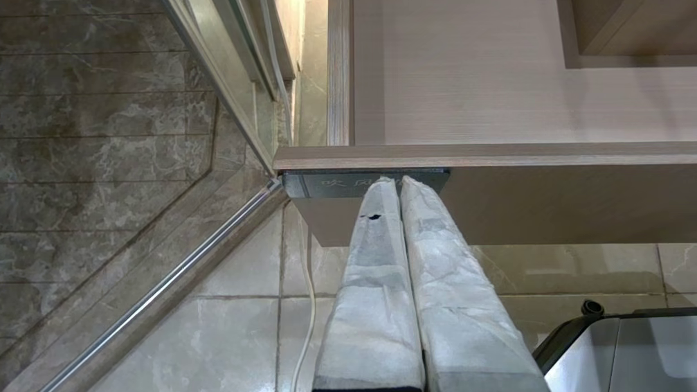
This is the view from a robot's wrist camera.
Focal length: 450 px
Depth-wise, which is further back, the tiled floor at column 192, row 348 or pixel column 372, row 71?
the tiled floor at column 192, row 348
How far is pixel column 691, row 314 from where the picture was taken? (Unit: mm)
about 424 millimetres
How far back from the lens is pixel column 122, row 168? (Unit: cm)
about 70.9 centimetres
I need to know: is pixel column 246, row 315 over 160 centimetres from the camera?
no
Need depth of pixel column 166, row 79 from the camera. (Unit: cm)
about 76.1 centimetres
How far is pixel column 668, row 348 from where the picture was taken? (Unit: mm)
about 412 millimetres
